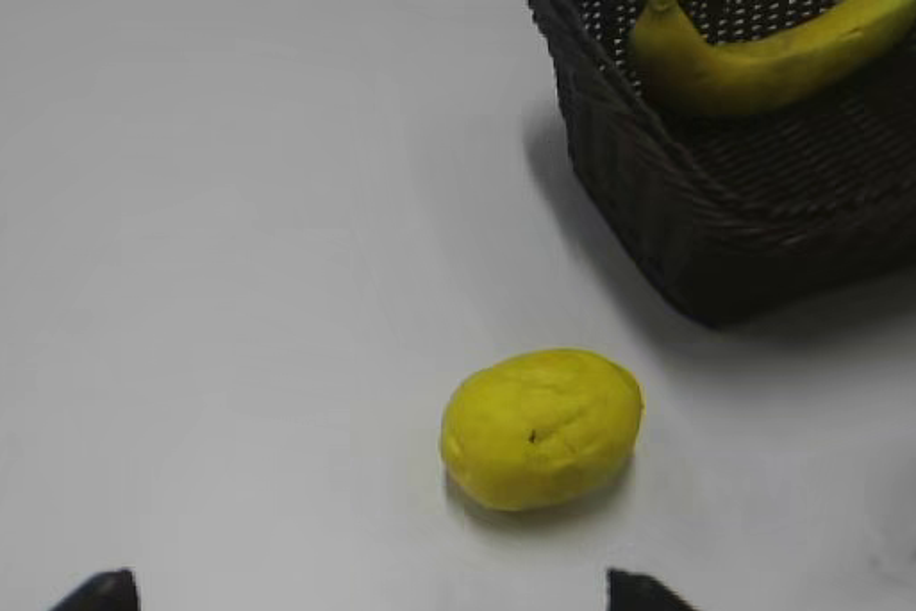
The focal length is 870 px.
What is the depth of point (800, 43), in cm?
44.6
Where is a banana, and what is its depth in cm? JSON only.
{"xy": [761, 61], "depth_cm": 44.3}
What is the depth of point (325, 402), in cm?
41.0
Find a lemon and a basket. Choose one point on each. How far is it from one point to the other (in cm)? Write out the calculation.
Lemon: at (541, 427), depth ~ 33.3 cm
Basket: at (725, 215), depth ~ 32.9 cm
Offset in the image plane ~ 10.4 cm
Depth offset = 33.3 - 32.9 = 0.4 cm
Total distance = sqrt(offset in the image plane**2 + depth offset**2) = sqrt(10.4**2 + 0.4**2) = 10.4 cm
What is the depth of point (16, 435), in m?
0.41
